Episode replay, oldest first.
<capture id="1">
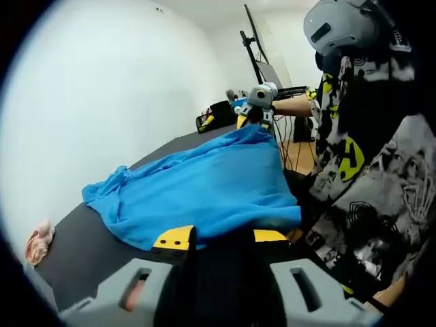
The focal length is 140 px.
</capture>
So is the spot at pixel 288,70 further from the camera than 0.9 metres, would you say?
Yes

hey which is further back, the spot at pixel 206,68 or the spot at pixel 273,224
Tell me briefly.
The spot at pixel 206,68, I'd say.

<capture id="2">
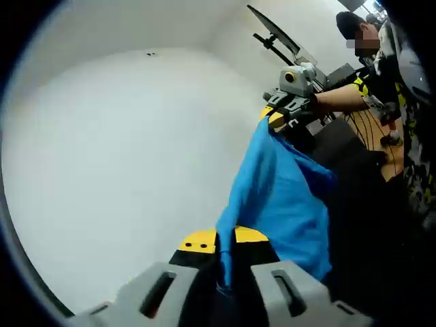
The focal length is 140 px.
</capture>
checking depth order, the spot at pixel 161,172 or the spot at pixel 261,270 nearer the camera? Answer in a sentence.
The spot at pixel 261,270 is nearer.

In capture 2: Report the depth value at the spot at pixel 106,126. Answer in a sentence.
It's about 0.546 metres away.

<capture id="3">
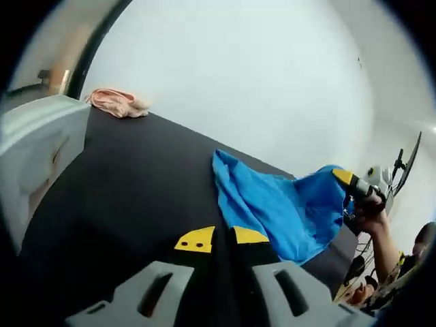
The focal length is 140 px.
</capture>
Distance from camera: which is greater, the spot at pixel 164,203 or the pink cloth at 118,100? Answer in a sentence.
That's the pink cloth at 118,100.

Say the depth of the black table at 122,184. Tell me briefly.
Looks like 0.136 metres.

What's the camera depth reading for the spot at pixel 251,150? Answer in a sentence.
The depth is 0.760 metres.

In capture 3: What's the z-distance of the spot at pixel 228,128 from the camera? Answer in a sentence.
It's about 0.660 metres away.

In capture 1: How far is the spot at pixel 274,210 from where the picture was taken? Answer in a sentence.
The spot at pixel 274,210 sits about 0.116 metres away.

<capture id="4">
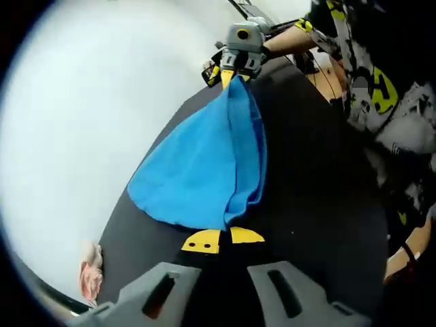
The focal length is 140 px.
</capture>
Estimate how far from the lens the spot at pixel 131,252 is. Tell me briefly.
Depth: 0.195 metres.

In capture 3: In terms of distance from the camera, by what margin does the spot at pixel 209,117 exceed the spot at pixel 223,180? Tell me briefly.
Roughly 0.363 metres.

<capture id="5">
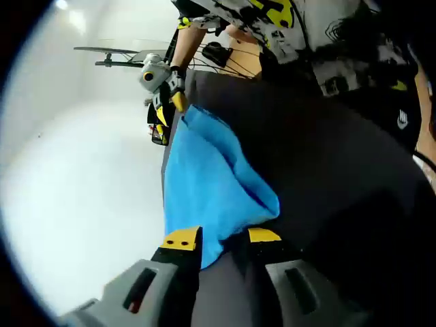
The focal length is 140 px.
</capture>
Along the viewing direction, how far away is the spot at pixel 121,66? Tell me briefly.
Looks like 1.546 metres.

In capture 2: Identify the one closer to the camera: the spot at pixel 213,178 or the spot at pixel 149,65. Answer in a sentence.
It looks like the spot at pixel 213,178 is nearer.

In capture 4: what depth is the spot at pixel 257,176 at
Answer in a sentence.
It's 0.136 metres away.

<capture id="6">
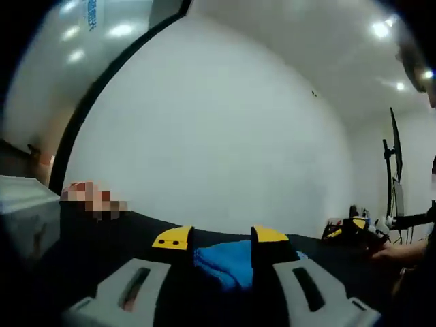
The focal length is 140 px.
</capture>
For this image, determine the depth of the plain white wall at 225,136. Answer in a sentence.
The camera is 0.698 metres from the plain white wall at 225,136.

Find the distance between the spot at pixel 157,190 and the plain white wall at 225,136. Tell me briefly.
~0.400 metres

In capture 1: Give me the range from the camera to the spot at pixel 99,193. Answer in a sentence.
Its depth is about 0.306 metres.

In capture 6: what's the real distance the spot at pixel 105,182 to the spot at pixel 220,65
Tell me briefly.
~0.911 metres

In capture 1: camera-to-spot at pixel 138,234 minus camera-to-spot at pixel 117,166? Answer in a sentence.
I'd say -0.441 metres.

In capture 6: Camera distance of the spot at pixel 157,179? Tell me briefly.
About 0.541 metres from the camera.

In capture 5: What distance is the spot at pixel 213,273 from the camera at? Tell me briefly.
Maybe 0.165 metres.

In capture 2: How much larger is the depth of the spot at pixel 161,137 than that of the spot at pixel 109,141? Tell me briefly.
Approximately 0.185 metres.

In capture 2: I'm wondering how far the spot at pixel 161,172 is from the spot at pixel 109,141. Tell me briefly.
roughly 0.311 metres

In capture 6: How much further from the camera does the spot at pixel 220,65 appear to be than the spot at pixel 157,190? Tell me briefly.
Looks like 0.240 metres.

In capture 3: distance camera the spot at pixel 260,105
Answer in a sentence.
Its depth is about 0.647 metres.

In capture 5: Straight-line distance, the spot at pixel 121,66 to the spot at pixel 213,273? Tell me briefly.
approx 2.763 metres

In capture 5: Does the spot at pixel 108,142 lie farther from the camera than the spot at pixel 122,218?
Yes

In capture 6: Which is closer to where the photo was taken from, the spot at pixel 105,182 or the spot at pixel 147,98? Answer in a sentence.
The spot at pixel 105,182 is closest.

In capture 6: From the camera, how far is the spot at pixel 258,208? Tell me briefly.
0.714 metres, roughly.

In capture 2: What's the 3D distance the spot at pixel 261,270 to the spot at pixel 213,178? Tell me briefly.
About 0.736 metres apart.

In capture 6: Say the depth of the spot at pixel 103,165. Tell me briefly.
Approximately 0.444 metres.

